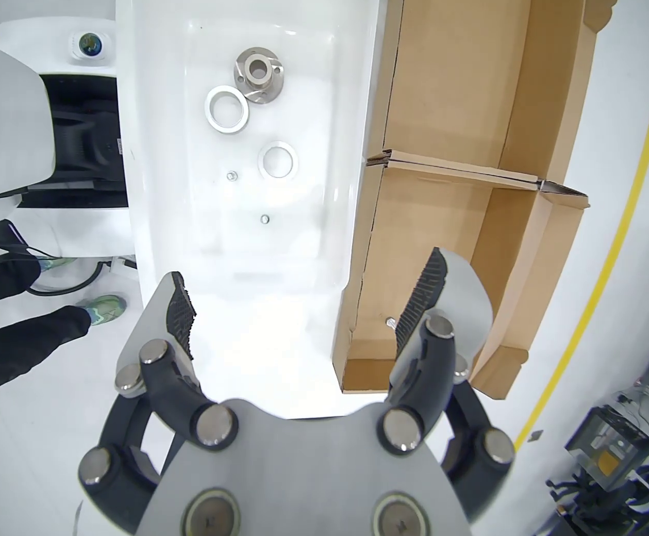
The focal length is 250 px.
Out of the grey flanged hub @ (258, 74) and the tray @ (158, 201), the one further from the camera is the tray.
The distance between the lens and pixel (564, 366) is 1665 mm.
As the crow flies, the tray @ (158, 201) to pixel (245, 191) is 106 mm.
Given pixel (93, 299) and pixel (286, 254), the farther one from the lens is pixel (93, 299).
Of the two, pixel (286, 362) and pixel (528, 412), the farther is pixel (528, 412).
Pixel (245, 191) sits 308 mm from the camera.
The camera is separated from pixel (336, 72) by 280 mm.
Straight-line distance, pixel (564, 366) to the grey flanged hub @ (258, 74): 2380 mm.
